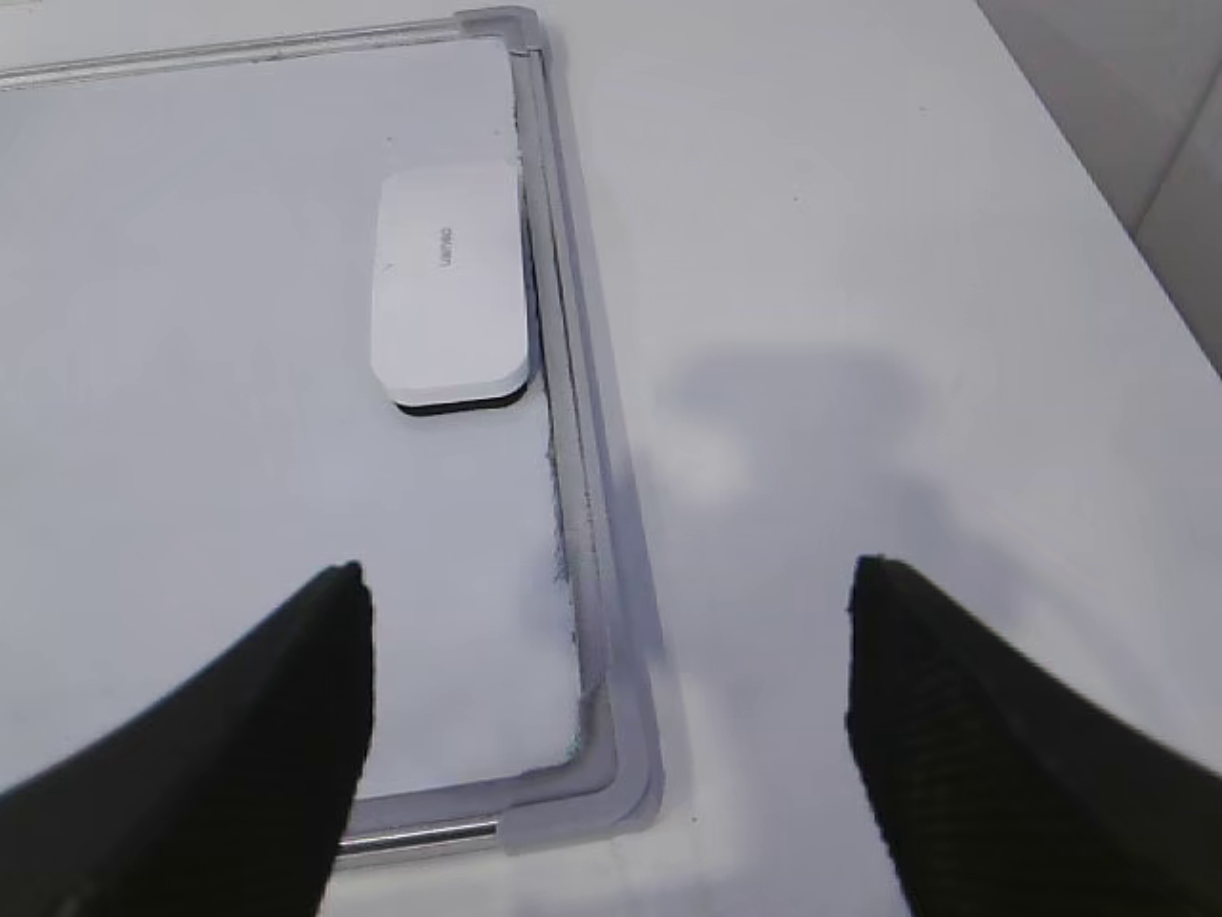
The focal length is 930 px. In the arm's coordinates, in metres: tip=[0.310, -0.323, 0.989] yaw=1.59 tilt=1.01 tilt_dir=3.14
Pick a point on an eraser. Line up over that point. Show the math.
Eraser: at (453, 285)
Spot straight below the gripper: (576, 863)
Gap right in the image ≈ -0.050 m
Gap up in the image ≈ 0.208 m
Image right, in the arm's axes = (cos(yaw), sin(yaw)) = (cos(1.59), sin(1.59)) = (-0.019, 1.000)
Image up, in the arm's axes = (-sin(yaw), cos(yaw)) = (-1.000, -0.019)
Move = gap right · image right + gap up · image up = -0.050 · (-0.019, 1.000) + 0.208 · (-1.000, -0.019) = (-0.207, -0.054) m
Target = tip + move = (0.310, -0.323) + (-0.207, -0.054) = (0.103, -0.377) m
Length of the move = √((-0.207)² + (-0.054)²) = 0.214 m
Lined up to begin with (within 0.02 m)? 0.214 ≥ 0.02, so no
